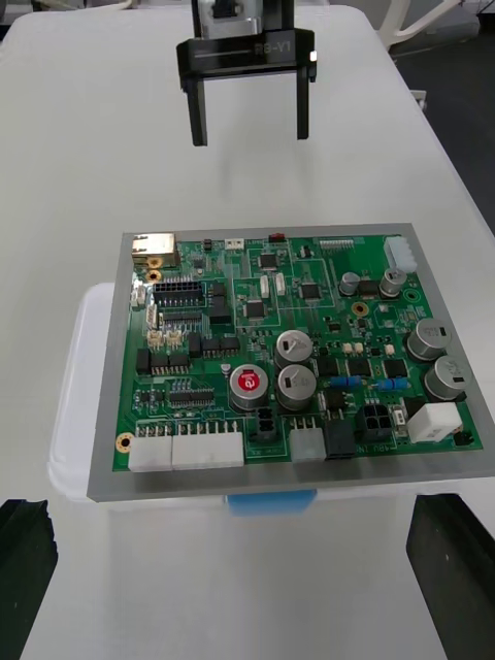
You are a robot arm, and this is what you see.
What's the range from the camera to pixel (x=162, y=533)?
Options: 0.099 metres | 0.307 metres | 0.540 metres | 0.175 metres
0.307 metres
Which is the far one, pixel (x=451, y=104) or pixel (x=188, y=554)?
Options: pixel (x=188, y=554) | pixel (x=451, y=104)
pixel (x=451, y=104)
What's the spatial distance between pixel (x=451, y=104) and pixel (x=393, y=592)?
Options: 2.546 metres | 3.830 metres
2.546 metres
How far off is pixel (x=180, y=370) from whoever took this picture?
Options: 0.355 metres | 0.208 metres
0.208 metres
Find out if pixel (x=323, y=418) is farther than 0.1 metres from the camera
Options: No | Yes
Yes
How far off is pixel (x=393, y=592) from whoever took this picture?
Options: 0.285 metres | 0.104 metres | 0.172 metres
0.285 metres
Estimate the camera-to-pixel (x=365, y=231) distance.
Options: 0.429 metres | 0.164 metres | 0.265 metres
0.265 metres
